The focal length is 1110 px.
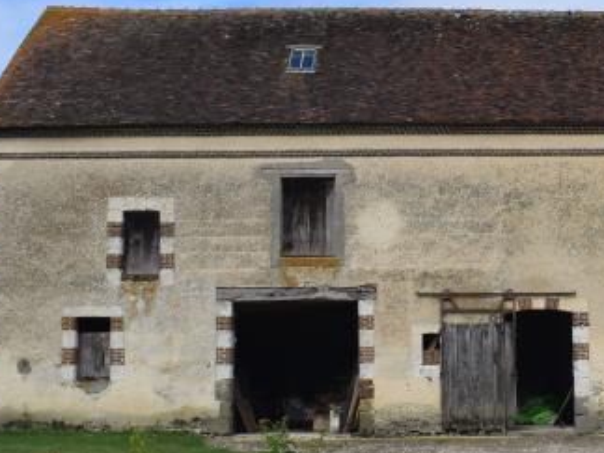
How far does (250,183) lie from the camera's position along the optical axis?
1949 centimetres

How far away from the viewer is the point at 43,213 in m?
19.8

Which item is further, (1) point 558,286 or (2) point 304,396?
(2) point 304,396

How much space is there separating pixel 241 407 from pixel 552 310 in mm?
5698

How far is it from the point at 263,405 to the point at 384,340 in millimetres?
3839

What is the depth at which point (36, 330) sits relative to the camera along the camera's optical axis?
19.4 metres

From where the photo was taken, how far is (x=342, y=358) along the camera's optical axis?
874 inches

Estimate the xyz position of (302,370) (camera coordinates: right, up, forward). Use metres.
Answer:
(0.03, -2.88, 22.34)

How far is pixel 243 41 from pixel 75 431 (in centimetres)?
792

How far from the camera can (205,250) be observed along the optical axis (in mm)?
19348

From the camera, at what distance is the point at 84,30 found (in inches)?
882

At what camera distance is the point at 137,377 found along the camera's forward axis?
1909 centimetres

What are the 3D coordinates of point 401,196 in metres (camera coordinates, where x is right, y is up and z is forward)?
(1.73, 0.52, 19.16)

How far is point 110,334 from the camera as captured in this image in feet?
63.2

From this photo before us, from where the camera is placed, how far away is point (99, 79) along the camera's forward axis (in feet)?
68.3

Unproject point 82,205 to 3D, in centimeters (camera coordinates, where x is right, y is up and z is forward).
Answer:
(-371, 34, 1970)

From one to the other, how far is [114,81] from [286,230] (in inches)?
168

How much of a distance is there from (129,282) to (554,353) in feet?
26.0

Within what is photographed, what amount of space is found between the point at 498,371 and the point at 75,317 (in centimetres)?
723
